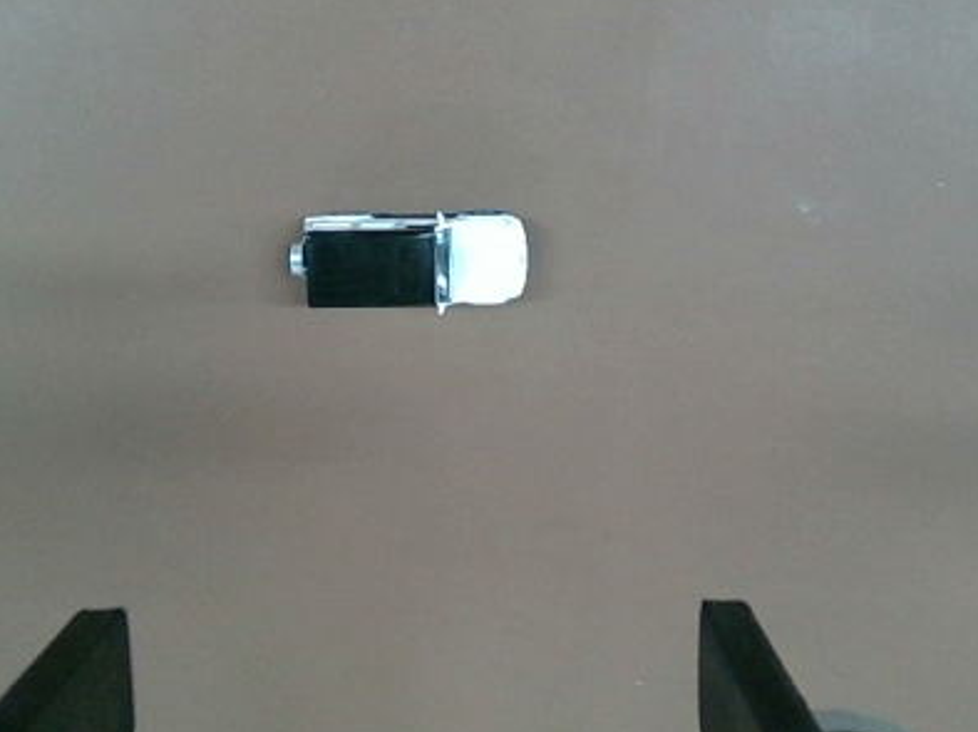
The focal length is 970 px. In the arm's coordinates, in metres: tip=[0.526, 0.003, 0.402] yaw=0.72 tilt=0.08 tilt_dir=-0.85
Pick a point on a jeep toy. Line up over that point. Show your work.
Jeep toy: pixel (413, 264)
Spot straight below the gripper: (463, 259)
Offset right in the picture ≈ -0.027 m
Offset up in the picture ≈ 0.000 m
Picture right, in the arm's axes = (cos(yaw), sin(yaw)) = (cos(0.72), sin(0.72)) = (0.752, 0.659)
Picture up, in the arm's axes = (-sin(yaw), cos(yaw)) = (-0.659, 0.752)
Move = offset right × picture right + offset up × picture up = -0.027 × (0.752, 0.659) + 0.000 × (-0.659, 0.752) = (-0.020, -0.018) m
Target = tip + move = (0.526, 0.003) + (-0.020, -0.018) = (0.506, -0.015) m
Length of the move = √((-0.020)² + (-0.018)²) = 0.027 m
Already lined up (within 0.02 m)? 0.027 ≥ 0.02, so no
